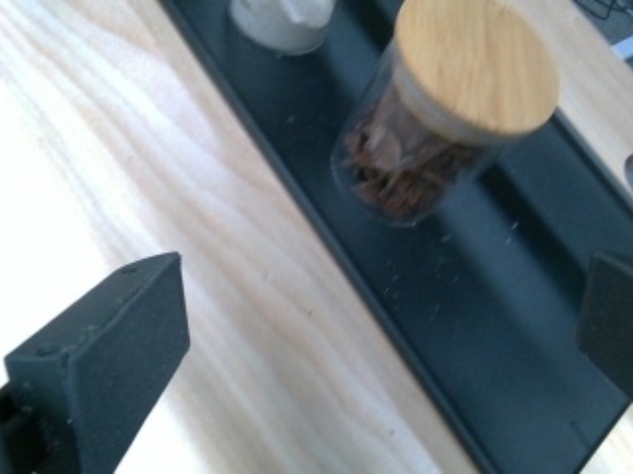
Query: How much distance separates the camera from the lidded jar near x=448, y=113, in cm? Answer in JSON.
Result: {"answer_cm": 14.1}
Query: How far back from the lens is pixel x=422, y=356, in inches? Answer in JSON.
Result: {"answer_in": 7.7}
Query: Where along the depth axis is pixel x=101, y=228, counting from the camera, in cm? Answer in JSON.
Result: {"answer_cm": 19.5}
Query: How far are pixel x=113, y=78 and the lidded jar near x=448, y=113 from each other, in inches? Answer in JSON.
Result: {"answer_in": 6.8}
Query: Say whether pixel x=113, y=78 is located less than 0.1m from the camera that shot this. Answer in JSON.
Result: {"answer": false}
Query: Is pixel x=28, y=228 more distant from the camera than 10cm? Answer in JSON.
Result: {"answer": true}
